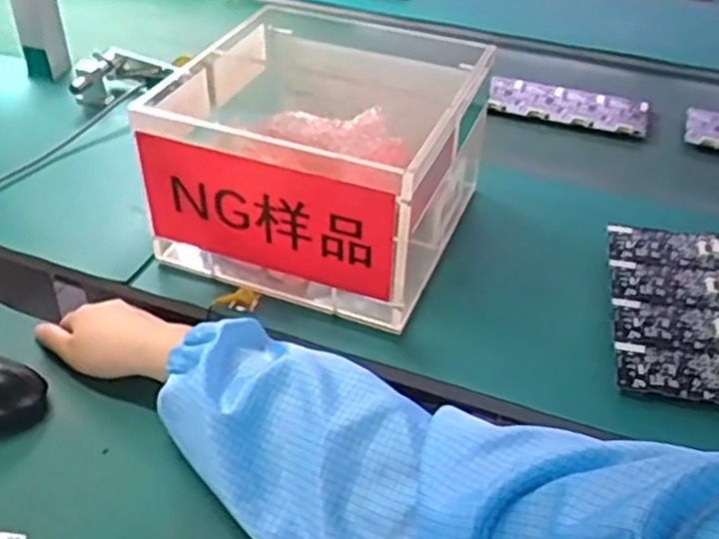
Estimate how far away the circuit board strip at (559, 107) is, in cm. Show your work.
Opposite edges: (490, 93), (648, 120)
Real size ≈ 21.9 cm
Size in the image = sqrt((648 - 490)^2 + (120 - 93)^2) = 160 px
Focal length ≈ 760 px
Depth = focal length * real size / size in the image = 760 * 21.9 / 160 = 104.0 cm
